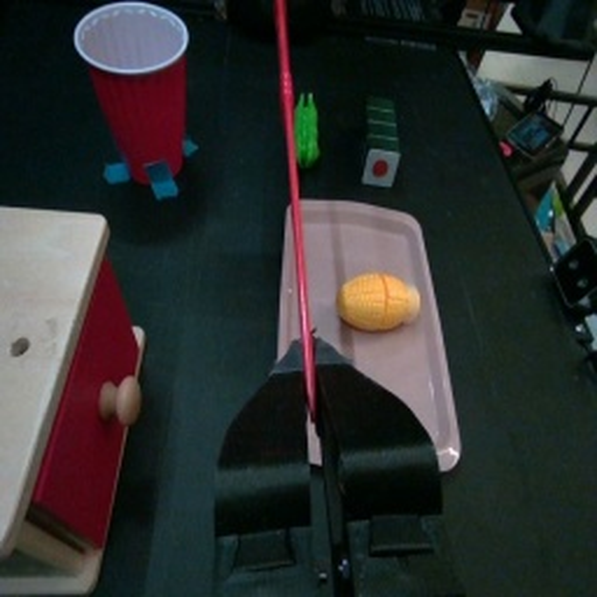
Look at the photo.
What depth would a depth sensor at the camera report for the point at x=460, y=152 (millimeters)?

501 mm.

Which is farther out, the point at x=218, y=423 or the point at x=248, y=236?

That would be the point at x=248, y=236.

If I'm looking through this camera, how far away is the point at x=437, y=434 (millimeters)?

It's roughly 309 mm from the lens.

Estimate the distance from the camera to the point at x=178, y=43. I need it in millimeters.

About 366 mm.

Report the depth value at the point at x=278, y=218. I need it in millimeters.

That's 409 mm.

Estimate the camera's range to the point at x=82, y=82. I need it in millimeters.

Close to 489 mm.

